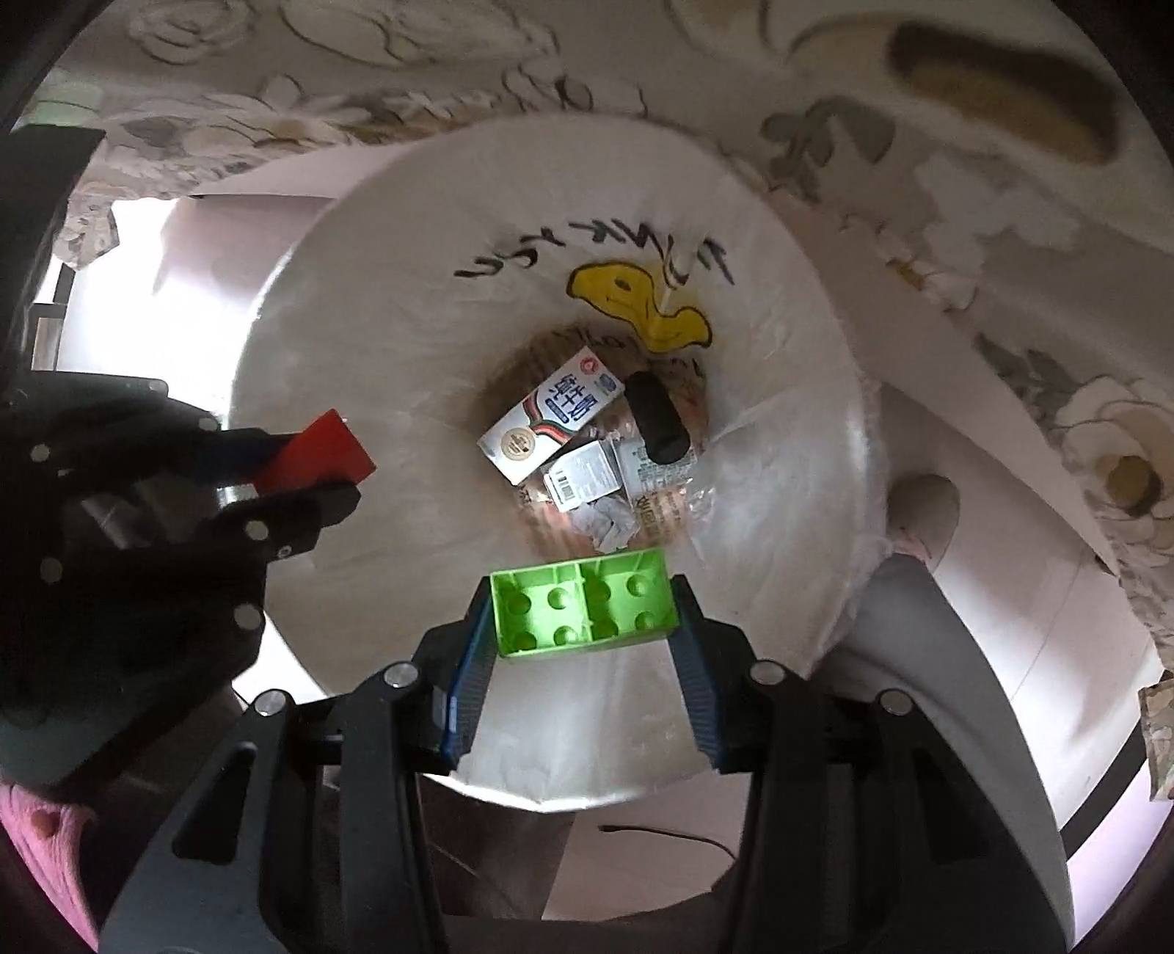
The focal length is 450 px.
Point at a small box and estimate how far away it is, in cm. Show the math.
Location: (580, 389)
Opposite edges: (496, 465), (603, 367)
Size in pixels = sqrt((603 - 496)**2 + (465 - 367)**2) = 145 px
Physical size ~ 11.5 cm
Depth = focal length * physical size / size in pixels = 450 * 11.5 / 145 = 35.7 cm
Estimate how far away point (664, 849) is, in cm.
44.9
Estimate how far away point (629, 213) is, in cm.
15.8
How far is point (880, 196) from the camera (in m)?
0.071
